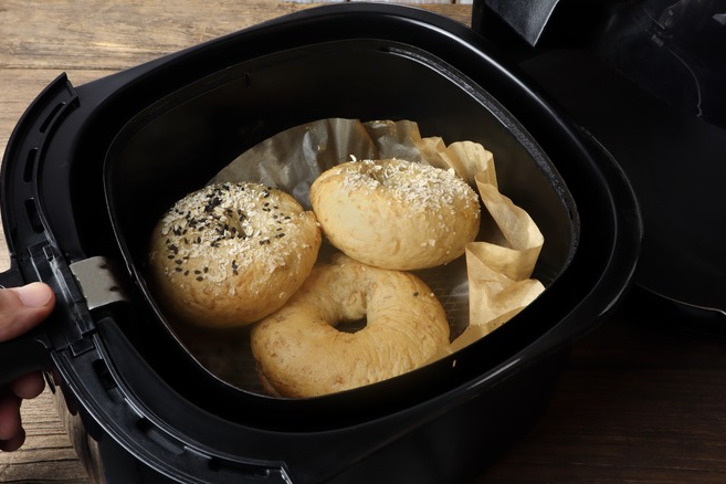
what depth is the seeded bagel at (232, 253) at
Answer in inches. 23.8 inches
What distance is there between the bagel at (342, 354) and the air fryer basket at (314, 95) (inches)? 5.8 inches
Find the depth of the spot at (716, 406). Answer in inches. 25.0 inches
Depth of the bagel at (342, 354) from the viewer (inches)? 22.7 inches
Let me know the depth of the crinkled parchment liner at (452, 284). Answer in inches. 24.7 inches
How much distance separates the camera from the air fryer basket at (314, 95) (inches)? 25.5 inches
What's the camera's distance to the spot at (189, 275) (inches)? 23.4 inches
